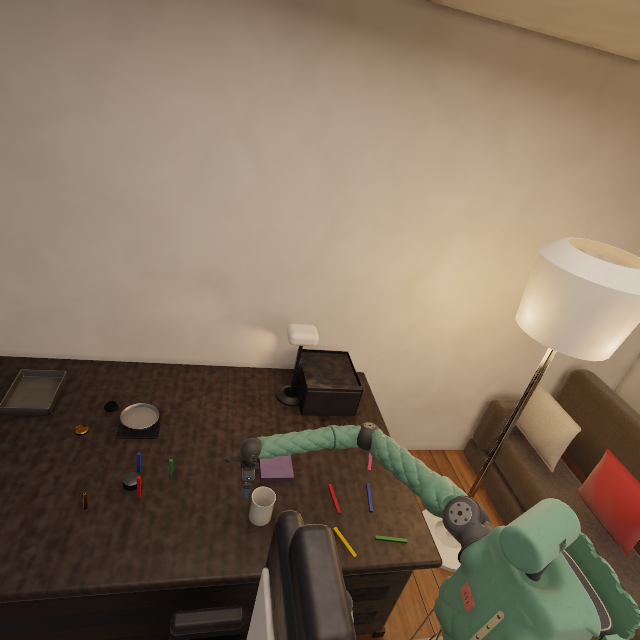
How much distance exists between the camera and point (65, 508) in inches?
71.49

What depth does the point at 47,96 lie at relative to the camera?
74.48 inches

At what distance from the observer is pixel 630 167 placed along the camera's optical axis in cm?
257.8

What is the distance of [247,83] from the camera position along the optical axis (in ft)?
6.562

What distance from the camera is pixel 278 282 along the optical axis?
8.410 ft

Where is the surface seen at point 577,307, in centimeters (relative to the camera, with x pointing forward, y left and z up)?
(182.0, -106.3, 5.2)

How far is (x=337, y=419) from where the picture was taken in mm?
2591

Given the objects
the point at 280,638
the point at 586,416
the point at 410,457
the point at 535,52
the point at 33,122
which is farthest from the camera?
the point at 586,416

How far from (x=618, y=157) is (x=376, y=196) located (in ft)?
4.711

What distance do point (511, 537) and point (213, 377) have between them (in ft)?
6.435

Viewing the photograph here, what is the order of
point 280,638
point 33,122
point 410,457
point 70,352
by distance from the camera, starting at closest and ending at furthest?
point 280,638 → point 410,457 → point 33,122 → point 70,352

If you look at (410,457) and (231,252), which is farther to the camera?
(231,252)

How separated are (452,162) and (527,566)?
1951 millimetres

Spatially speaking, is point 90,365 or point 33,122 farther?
point 90,365

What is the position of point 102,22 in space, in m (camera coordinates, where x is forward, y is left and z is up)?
(1.793, 0.884, 1.210)

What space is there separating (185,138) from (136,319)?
1050 mm

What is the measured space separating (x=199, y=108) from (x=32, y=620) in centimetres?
223.1

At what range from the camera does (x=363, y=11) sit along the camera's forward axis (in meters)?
1.934

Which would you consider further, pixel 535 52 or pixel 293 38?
pixel 535 52

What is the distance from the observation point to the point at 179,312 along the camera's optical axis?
8.370 feet

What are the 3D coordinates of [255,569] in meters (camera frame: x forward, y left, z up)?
(1.755, 0.257, -0.993)

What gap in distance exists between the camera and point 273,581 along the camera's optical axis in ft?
4.238

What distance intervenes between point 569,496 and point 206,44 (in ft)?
11.102
